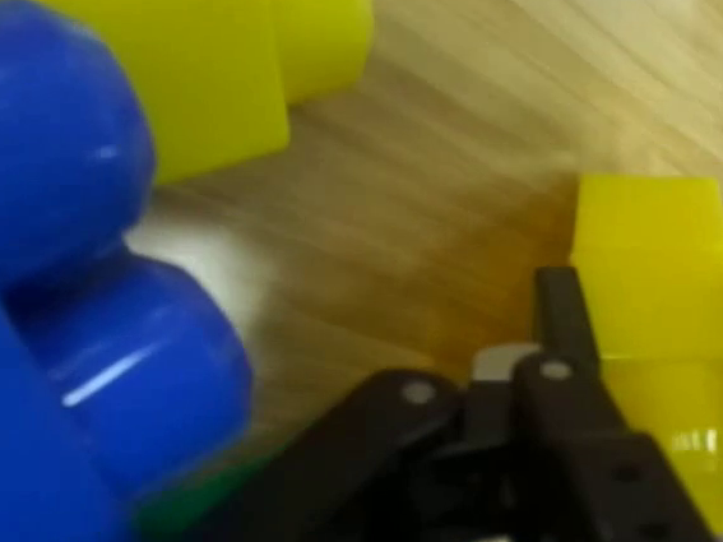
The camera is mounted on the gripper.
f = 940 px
Between the point at (647, 9) and the yellow block located at (653, 222), the distance is six centimetres.
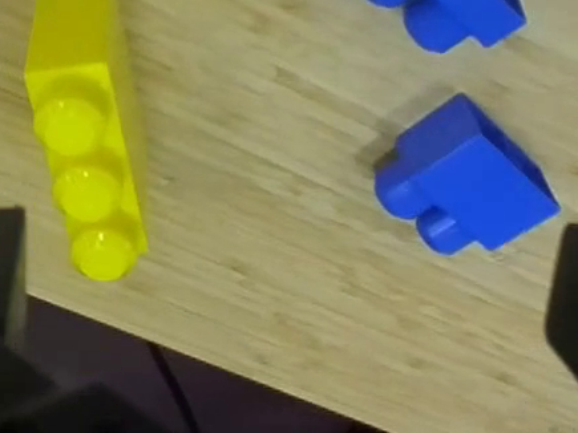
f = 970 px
Between the yellow block located at (88, 102) and the small blue block located at (472, 181), the distance is nineteen centimetres.
